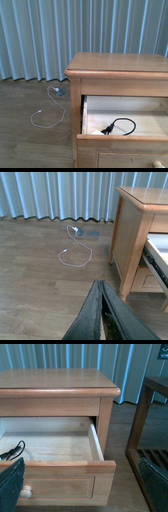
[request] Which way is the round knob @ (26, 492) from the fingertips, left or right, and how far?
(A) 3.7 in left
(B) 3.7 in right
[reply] A
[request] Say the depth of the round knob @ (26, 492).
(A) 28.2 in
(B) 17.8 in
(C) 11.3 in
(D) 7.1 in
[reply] C
